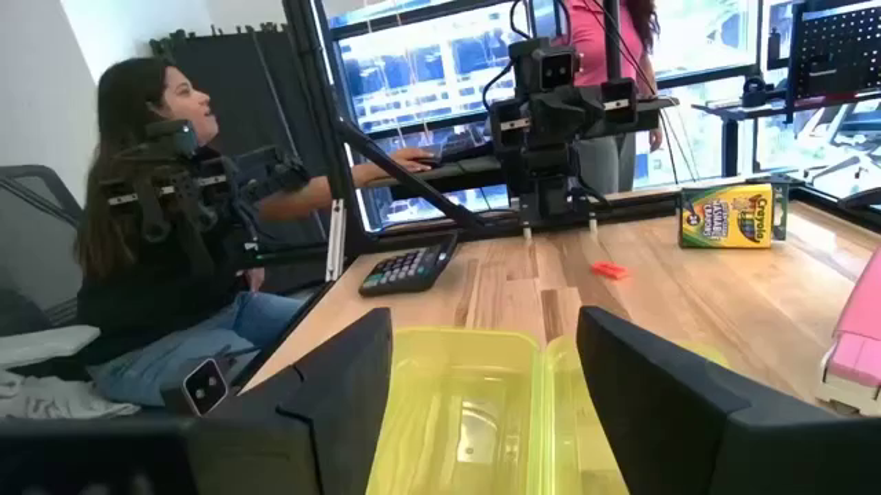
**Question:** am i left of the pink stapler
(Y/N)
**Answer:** Y.

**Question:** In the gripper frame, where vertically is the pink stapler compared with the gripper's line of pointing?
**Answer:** Down by 133 millimetres.

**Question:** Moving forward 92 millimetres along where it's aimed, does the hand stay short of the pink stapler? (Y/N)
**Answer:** Y.

